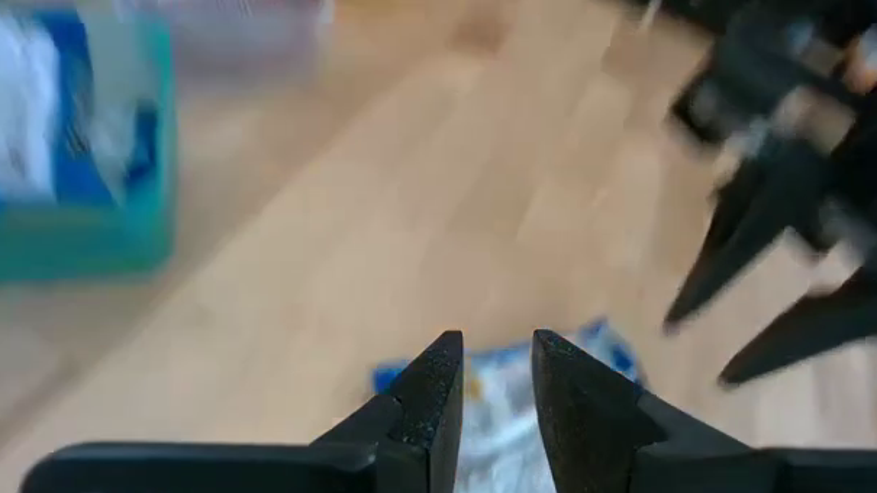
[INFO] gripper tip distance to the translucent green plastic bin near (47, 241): 20.8 centimetres
